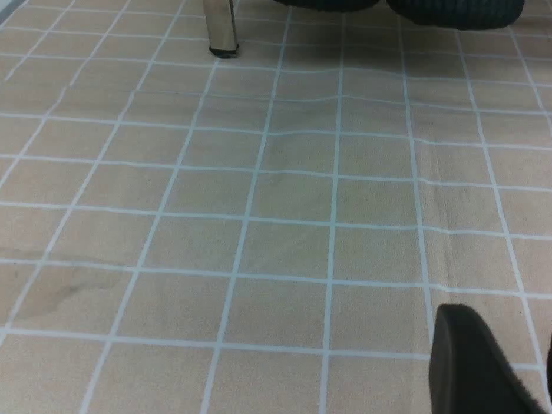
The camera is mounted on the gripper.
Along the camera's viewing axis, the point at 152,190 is 31 centimetres out.
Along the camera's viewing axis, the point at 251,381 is 23 centimetres out.
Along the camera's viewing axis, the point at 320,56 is 42 centimetres out.
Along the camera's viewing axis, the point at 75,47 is 43 centimetres out.
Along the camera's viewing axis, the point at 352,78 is 40 centimetres out.
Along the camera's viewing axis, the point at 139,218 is 30 centimetres out.
